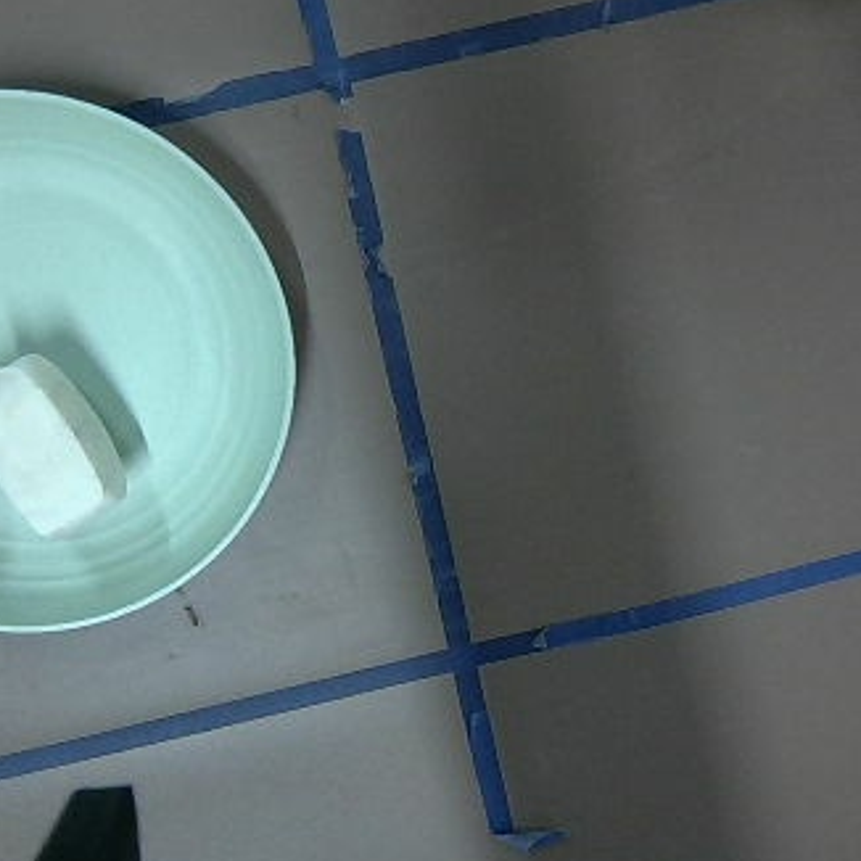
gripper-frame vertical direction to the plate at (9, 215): up
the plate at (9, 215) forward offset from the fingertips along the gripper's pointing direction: 304 millimeters
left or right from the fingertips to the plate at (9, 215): left
